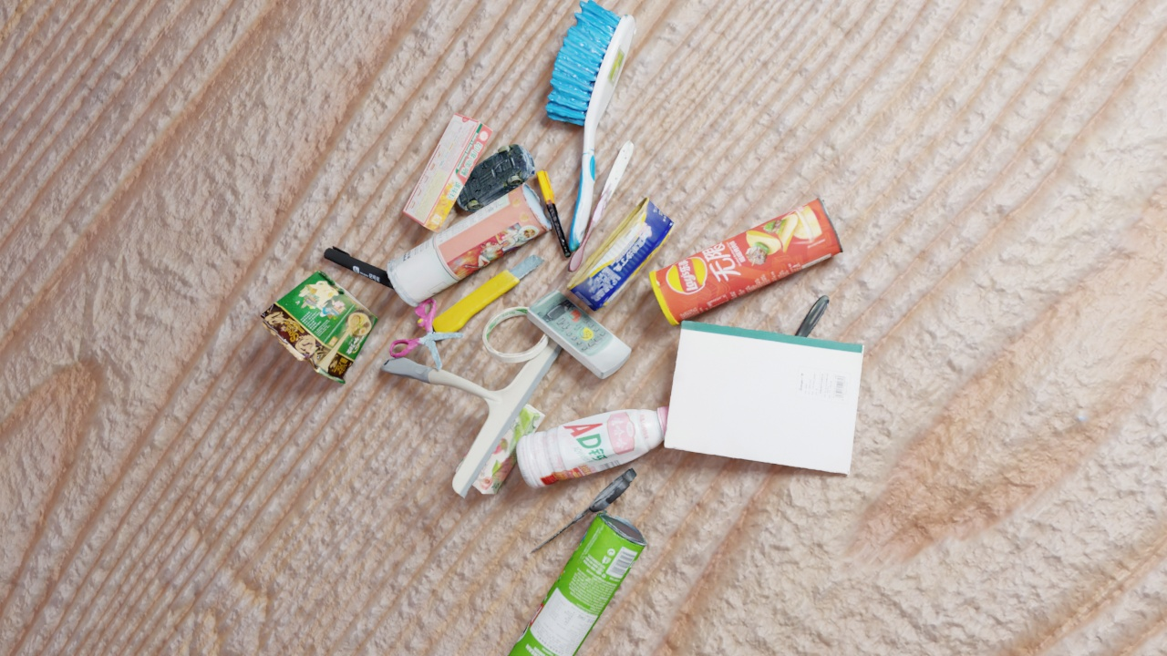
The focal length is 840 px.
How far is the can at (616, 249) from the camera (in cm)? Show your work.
Opposite edges: (661, 211), (579, 299)
Real size across the view ≈ 14.7 cm
Size in the image = √((661 − 579)² + (299 − 211)²) = 120 px
Distance from the camera = focal length × real size / size in the image = 840 × 14.7 / 120 = 102.9 cm
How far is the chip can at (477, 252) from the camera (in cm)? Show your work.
Opposite edges: (391, 287), (541, 203)
Real size across the view ≈ 22.5 cm
Size in the image = √((541 − 391)² + (287 − 203)²) = 172 px
Distance from the camera = focal length × real size / size in the image = 840 × 22.5 / 172 = 109.9 cm
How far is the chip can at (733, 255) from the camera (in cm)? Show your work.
Opposite edges: (657, 302), (832, 223)
Real size across the view ≈ 22.2 cm
Size in the image = √((832 − 657)² + (302 − 223)²) = 192 px
Distance from the camera = focal length × real size / size in the image = 840 × 22.2 / 192 = 97.1 cm
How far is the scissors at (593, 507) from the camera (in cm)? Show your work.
Opposite edges: (535, 552), (633, 468)
Real size across the view ≈ 15.5 cm
Size in the image = √((633 − 535)² + (552 − 468)²) = 129 px
Distance from the camera = focal length × real size / size in the image = 840 × 15.5 / 129 = 100.9 cm
